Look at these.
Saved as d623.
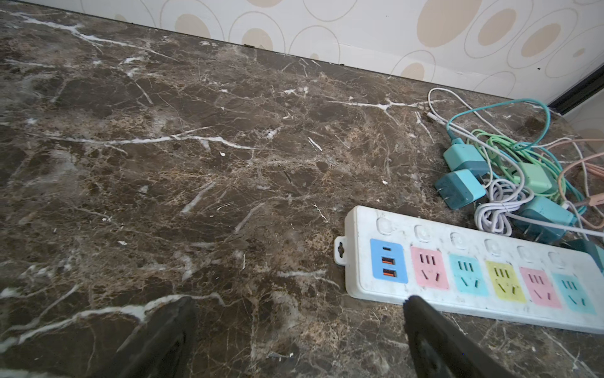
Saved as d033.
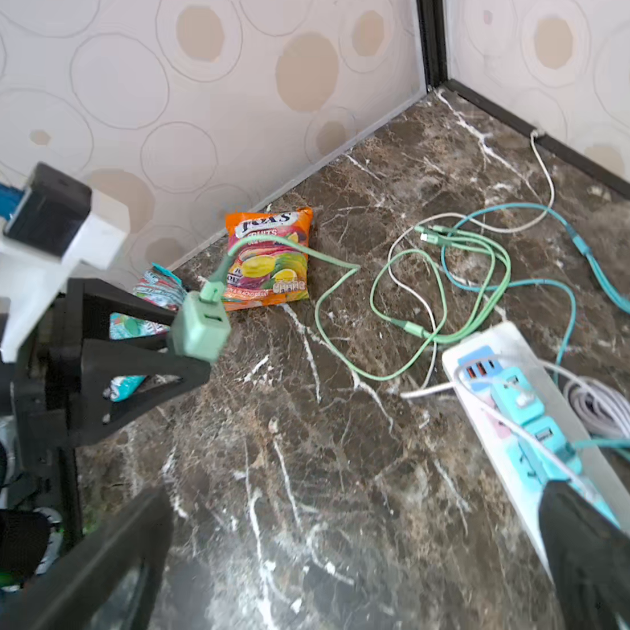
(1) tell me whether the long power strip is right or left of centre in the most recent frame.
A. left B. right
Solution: B
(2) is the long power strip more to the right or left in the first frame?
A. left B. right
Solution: B
